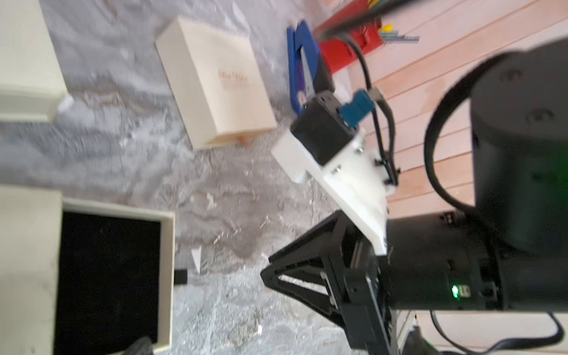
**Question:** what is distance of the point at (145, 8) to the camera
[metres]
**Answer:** Its depth is about 0.231 m.

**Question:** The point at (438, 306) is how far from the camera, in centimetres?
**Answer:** 14.2 cm.

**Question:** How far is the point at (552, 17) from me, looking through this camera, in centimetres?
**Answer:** It's roughly 54.5 cm from the lens.

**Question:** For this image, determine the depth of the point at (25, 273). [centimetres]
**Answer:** The camera is 10.0 cm from the point at (25, 273).

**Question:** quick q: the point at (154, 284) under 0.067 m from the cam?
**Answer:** No

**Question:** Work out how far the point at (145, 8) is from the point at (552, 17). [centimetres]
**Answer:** Roughly 73.1 cm in a straight line.

